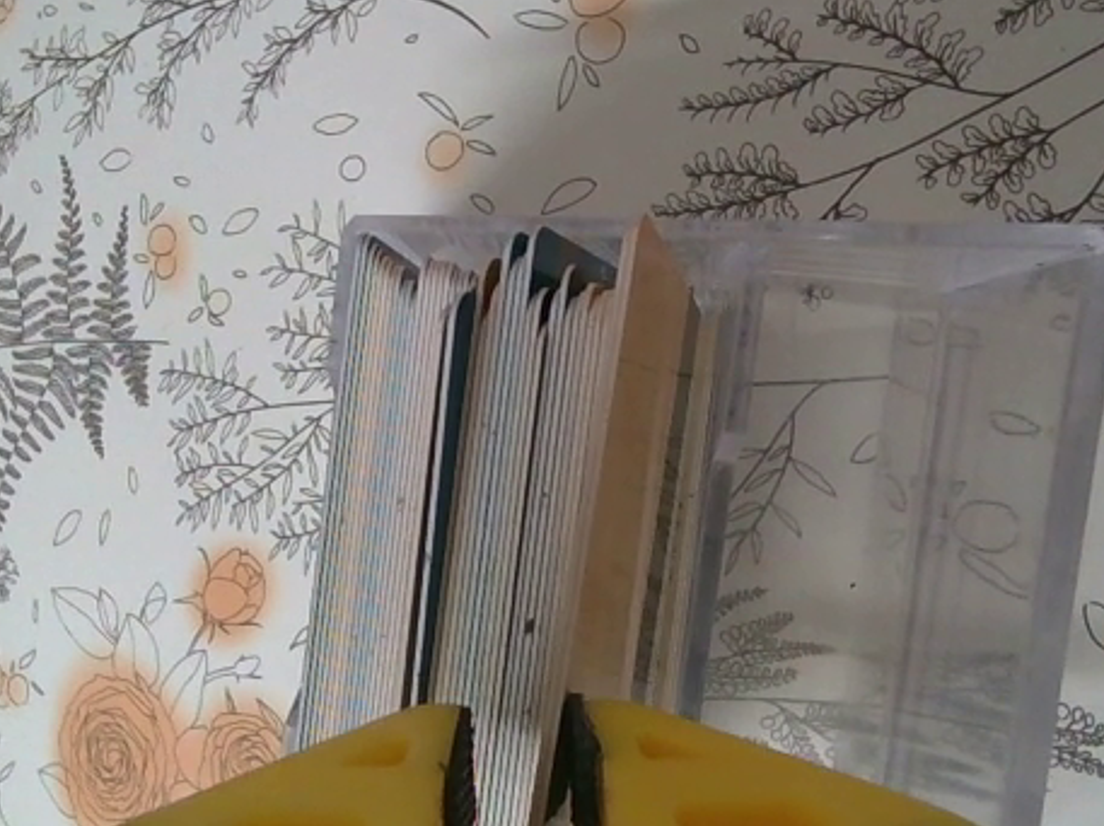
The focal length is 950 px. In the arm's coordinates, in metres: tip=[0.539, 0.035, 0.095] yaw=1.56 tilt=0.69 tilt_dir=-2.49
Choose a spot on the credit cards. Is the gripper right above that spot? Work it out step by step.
Credit cards: pixel (457, 462)
Spot straight below the gripper: (563, 720)
Offset right in the picture: about -0.012 m
Offset up in the picture: about 0.028 m
Picture right, in the arm's axes = (cos(yaw), sin(yaw)) = (cos(1.56), sin(1.56)) = (0.011, 1.000)
Picture up, in the arm's axes = (-sin(yaw), cos(yaw)) = (-1.000, 0.011)
Move = offset right * picture right + offset up * picture up = -0.012 * (0.011, 1.000) + 0.028 * (-1.000, 0.011) = (-0.028, -0.012) m
Goal = tip + move = (0.539, 0.035) + (-0.028, -0.012) = (0.511, 0.023) m
Length of the move = sqrt((-0.028)^2 + (-0.012)^2) = 0.030 m
Lined up (within 0.02 m)? 0.030 >= 0.02, so no
